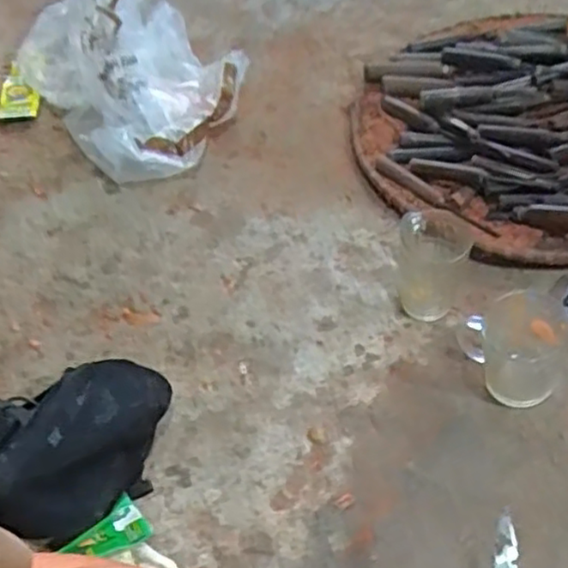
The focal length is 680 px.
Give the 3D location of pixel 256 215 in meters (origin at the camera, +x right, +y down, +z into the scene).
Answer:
(-0.035, -0.086, 0.889)

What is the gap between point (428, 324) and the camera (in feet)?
2.556

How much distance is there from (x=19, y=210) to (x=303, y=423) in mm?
457

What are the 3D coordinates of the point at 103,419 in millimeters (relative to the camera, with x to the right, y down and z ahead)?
(-174, 132, 659)

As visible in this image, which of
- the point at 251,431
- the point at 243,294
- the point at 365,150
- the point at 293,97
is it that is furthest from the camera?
the point at 293,97

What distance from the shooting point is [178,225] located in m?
0.888

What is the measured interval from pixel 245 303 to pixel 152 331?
0.368 feet

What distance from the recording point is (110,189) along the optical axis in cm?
91.6

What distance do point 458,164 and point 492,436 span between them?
0.368 meters

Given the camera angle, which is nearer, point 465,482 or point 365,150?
point 465,482

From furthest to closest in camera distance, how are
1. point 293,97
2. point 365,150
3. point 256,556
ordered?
point 293,97
point 365,150
point 256,556

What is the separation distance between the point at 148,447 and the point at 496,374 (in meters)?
0.368

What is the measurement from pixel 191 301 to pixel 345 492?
11.77 inches

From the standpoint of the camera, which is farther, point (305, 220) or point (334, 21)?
point (334, 21)

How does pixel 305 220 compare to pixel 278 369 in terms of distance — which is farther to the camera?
pixel 305 220

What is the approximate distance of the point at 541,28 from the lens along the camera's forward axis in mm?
1012

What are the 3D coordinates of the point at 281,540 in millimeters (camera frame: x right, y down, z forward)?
(-3, 249, 637)

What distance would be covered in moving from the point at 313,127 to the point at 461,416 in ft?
1.574

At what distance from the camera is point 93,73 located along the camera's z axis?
93.6cm

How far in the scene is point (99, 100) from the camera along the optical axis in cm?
94.0

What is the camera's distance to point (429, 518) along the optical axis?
25.10 inches

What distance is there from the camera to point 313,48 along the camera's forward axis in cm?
110.2

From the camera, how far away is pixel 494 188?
33.66 inches
